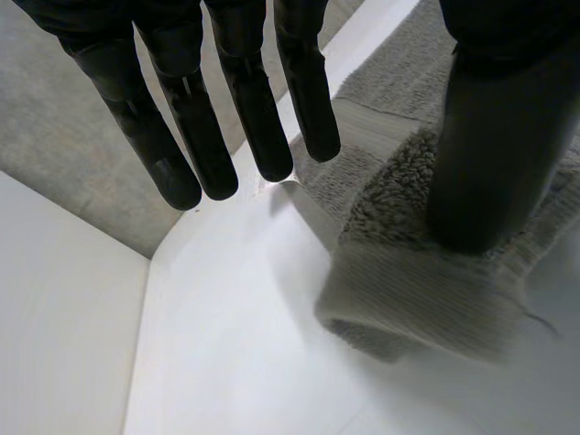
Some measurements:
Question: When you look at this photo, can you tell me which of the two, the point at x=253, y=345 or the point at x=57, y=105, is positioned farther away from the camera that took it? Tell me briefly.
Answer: Probably the point at x=57, y=105.

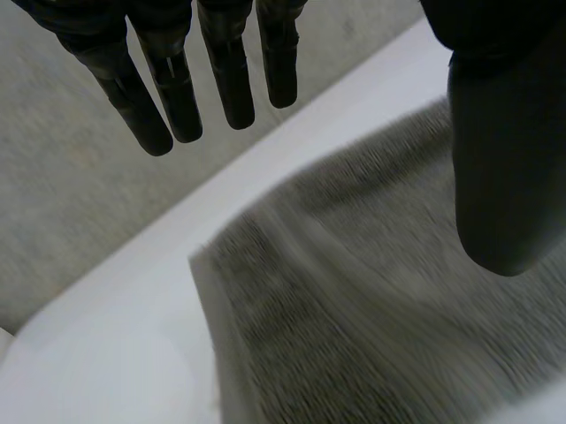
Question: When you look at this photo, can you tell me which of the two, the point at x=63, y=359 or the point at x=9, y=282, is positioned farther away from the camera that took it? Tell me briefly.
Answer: Probably the point at x=9, y=282.

